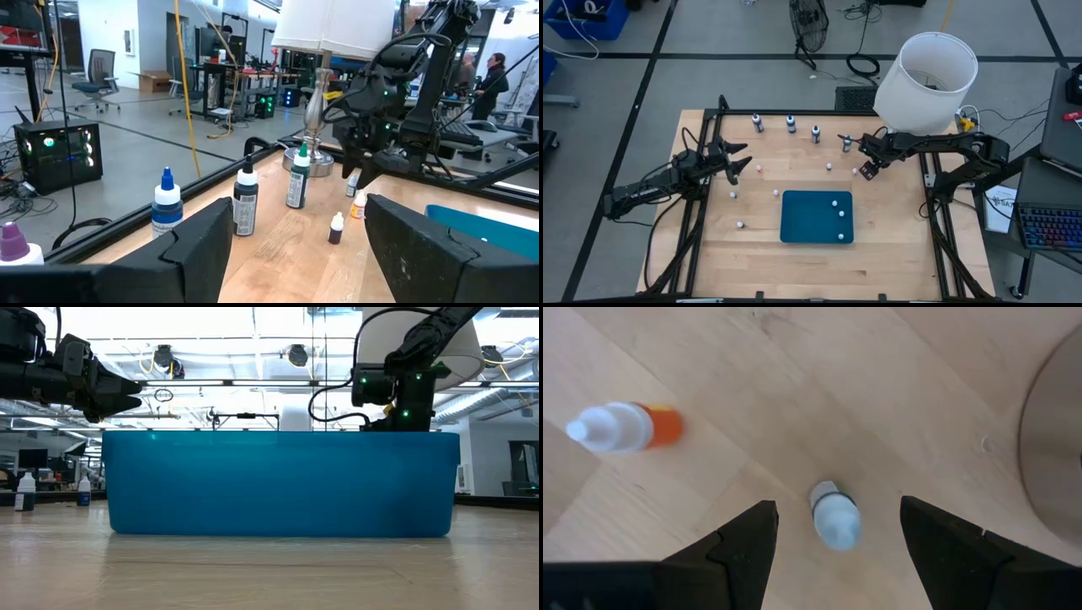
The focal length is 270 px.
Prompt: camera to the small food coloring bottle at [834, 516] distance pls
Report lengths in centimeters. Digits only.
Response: 9.2

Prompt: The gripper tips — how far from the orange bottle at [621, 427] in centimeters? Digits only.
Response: 8.1

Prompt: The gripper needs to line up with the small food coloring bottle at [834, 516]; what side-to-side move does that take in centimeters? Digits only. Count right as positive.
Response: -0.3

